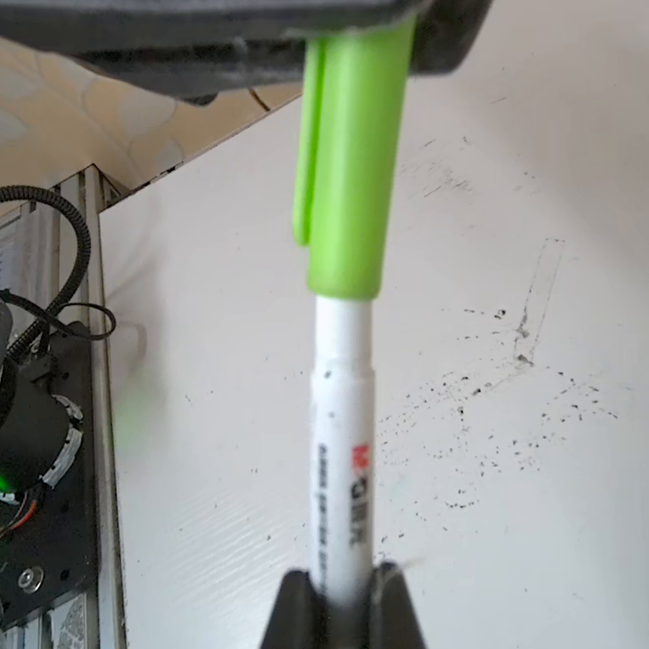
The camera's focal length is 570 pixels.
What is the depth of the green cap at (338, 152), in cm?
8.2
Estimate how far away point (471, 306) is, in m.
0.358
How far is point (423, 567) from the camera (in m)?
0.283
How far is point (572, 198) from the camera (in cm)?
37.8
